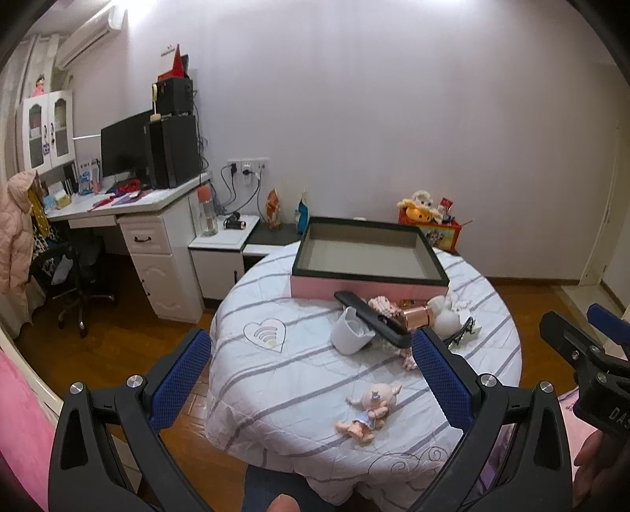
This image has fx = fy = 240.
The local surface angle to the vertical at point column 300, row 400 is 90°.
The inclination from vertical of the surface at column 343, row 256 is 89°.
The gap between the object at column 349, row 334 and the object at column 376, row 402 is 7.2 centimetres.
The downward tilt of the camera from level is 31°.
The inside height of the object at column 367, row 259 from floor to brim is 5.3 centimetres.
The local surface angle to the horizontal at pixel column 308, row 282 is 84°.
